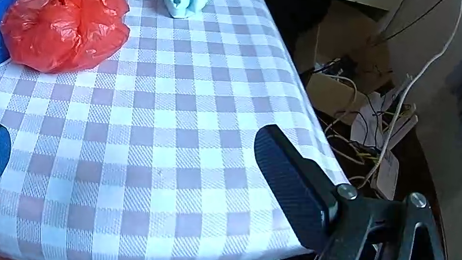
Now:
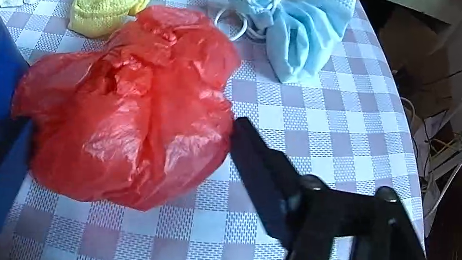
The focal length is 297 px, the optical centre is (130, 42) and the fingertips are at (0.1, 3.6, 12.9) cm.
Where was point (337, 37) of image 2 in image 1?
out of view
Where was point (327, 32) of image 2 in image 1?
out of view
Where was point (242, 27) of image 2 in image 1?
out of view
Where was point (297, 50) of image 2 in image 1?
out of view
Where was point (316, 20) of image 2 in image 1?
out of view
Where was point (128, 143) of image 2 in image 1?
[70, 28]
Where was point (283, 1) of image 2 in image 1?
out of view
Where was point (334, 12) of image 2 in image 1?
out of view
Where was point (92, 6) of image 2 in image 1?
out of view
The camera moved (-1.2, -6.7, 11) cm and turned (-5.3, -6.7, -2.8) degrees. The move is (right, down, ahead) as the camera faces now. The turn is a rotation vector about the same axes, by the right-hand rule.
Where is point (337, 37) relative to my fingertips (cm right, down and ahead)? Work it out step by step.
In image 1: out of view, so can't triangulate
Depth: about 14.3 cm
Right of the camera: about 12.1 cm
Down from the camera: about -0.3 cm
Offset = (right, down, depth) - fingertips = (12.1, -0.3, 14.3) - (0.1, 3.6, 12.9) = (12.0, -3.9, 1.4) cm
If I closed now, would that point be between the fingertips? no
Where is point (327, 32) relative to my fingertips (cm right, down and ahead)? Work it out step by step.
In image 1: out of view, so can't triangulate
Depth: about 14.2 cm
Right of the camera: about 11.2 cm
Down from the camera: about -0.6 cm
Offset = (right, down, depth) - fingertips = (11.2, -0.6, 14.2) - (0.1, 3.6, 12.9) = (11.1, -4.2, 1.3) cm
If I closed now, would that point be between the fingertips? no
